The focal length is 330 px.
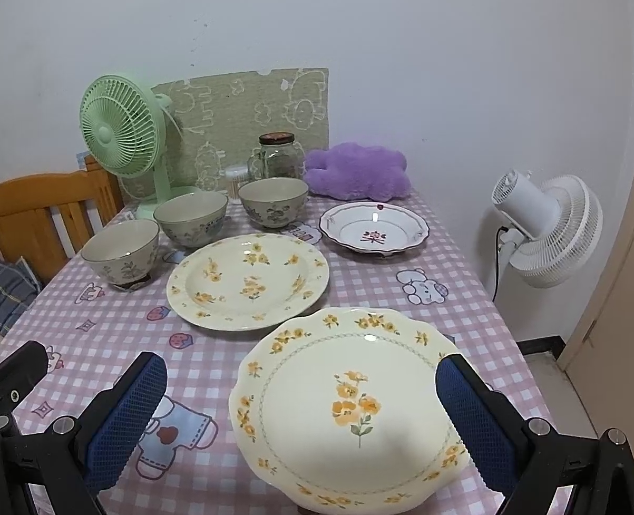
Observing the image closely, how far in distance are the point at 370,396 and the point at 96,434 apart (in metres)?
0.254

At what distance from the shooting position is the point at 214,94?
2.107ft

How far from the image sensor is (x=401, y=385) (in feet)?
0.925

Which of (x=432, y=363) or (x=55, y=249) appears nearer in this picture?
(x=432, y=363)

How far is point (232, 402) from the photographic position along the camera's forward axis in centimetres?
23.6

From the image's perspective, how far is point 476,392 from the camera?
0.083 meters

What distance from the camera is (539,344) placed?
3.712 ft

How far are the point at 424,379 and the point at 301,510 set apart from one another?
0.163m

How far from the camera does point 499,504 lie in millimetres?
172

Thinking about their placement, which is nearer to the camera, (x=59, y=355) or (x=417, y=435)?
(x=417, y=435)

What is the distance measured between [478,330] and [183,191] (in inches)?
26.07

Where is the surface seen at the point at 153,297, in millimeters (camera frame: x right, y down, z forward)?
(-226, 55, 407)

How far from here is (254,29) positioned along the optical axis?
56.8cm

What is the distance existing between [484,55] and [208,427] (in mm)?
876

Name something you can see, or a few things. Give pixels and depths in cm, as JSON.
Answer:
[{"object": "white fan", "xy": [548, 229], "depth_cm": 58.8}]

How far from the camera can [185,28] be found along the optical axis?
54.9 centimetres

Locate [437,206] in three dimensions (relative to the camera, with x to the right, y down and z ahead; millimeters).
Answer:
(314, -131, 797)

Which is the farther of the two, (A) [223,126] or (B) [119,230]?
(A) [223,126]
